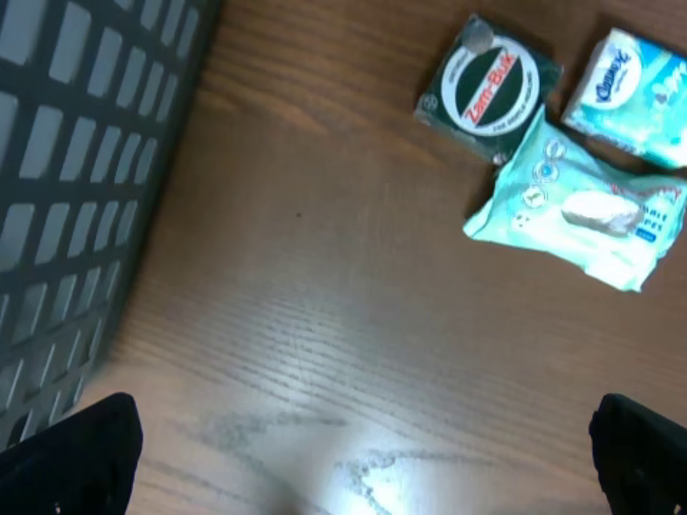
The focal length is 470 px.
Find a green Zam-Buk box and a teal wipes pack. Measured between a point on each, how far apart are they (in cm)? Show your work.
Green Zam-Buk box: at (487, 89), depth ≈ 26.6 cm
Teal wipes pack: at (586, 215), depth ≈ 27.2 cm
Offset in the image plane ≈ 9.3 cm
Depth offset = 27.2 − 26.6 = 0.6 cm
Distance = √(offset in the image plane² + depth offset²) = √(9.3² + 0.6²) = 9.3 cm
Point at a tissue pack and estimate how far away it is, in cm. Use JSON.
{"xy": [647, 92], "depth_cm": 25.8}
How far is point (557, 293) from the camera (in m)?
0.299
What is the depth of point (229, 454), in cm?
32.1
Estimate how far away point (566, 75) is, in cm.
28.7
